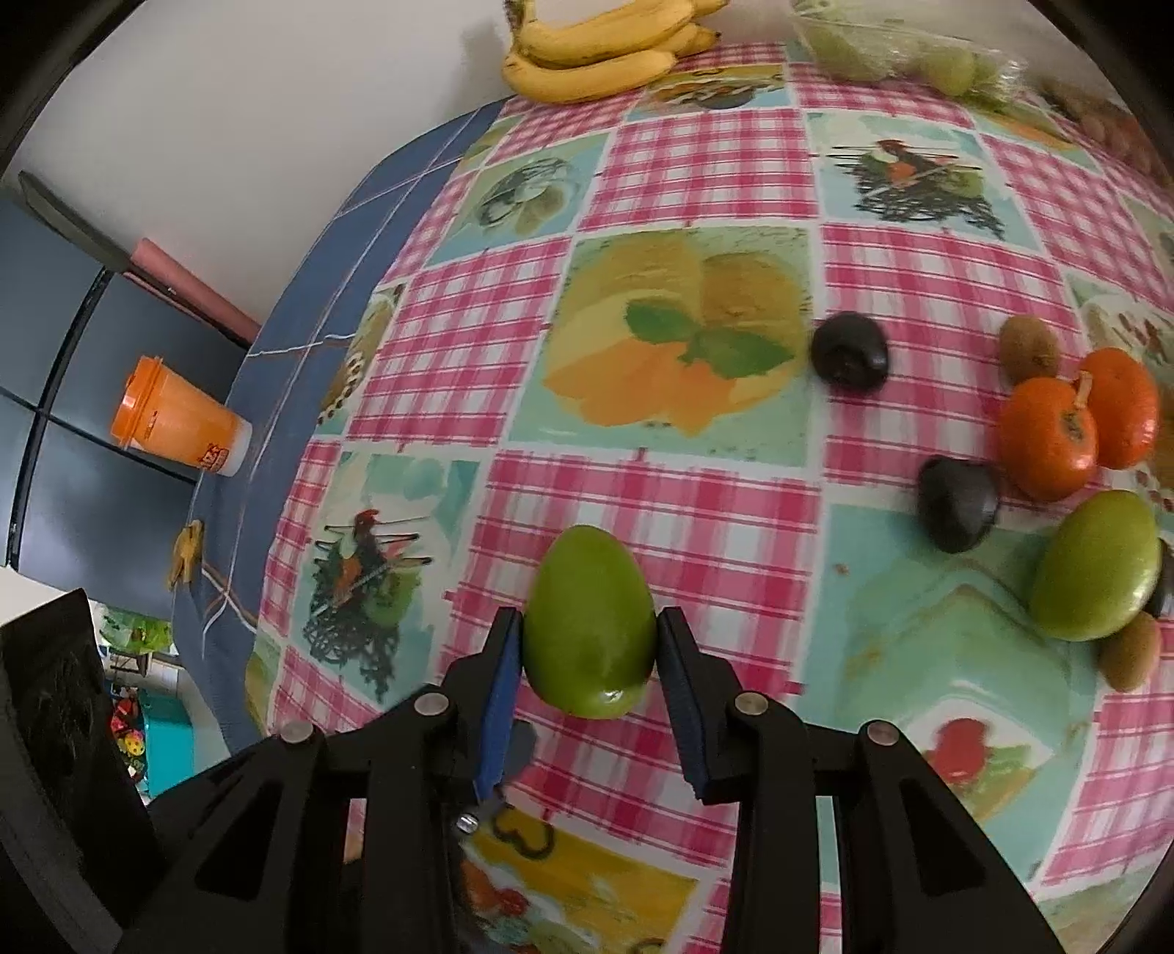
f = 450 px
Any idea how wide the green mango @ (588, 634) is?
Approximately 3.4 centimeters.
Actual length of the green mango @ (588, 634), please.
Approximately 5.1 centimeters.
